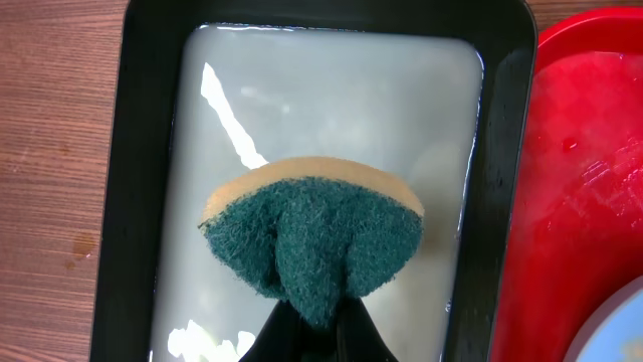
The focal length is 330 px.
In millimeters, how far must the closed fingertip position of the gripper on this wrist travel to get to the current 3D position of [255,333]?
119

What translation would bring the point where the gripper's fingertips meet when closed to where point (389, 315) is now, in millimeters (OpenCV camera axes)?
(38, 40, 84)

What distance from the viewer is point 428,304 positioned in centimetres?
17.5

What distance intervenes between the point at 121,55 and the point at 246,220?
0.135 meters

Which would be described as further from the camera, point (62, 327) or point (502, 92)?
point (62, 327)

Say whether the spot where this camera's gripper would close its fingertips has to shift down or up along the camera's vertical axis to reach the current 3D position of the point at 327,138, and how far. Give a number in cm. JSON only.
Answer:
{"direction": "up", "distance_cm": 5.8}

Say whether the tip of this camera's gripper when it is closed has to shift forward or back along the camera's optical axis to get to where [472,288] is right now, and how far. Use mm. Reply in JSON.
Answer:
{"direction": "forward", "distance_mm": 59}

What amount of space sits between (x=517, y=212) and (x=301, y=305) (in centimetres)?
14.2

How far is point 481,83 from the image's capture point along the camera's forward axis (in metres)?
0.168

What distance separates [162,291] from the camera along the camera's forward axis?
7.88 inches

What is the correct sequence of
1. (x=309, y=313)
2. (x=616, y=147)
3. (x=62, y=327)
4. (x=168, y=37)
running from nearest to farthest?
1. (x=309, y=313)
2. (x=616, y=147)
3. (x=168, y=37)
4. (x=62, y=327)

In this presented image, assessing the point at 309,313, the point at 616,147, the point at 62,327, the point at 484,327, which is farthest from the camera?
the point at 62,327

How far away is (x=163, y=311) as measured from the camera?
0.200m

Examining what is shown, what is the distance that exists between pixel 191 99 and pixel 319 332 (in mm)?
166

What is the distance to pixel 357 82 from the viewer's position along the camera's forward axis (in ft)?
0.590

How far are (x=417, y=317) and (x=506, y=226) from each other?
75 mm

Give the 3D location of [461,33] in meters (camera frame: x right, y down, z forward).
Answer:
(0.071, -0.075, 0.164)

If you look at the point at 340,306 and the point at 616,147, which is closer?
the point at 340,306

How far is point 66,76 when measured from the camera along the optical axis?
214mm

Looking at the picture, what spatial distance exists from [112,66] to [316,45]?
0.443ft

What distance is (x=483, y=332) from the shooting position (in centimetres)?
14.0

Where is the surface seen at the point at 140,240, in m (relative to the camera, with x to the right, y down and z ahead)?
(-0.104, 0.033, 0.184)

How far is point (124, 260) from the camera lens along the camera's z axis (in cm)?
17.5

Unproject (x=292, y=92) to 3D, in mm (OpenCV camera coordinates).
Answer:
(-17, -51, 186)

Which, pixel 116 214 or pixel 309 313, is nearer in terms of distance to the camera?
pixel 309 313

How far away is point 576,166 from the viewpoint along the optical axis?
163mm

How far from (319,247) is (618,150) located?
0.173 m
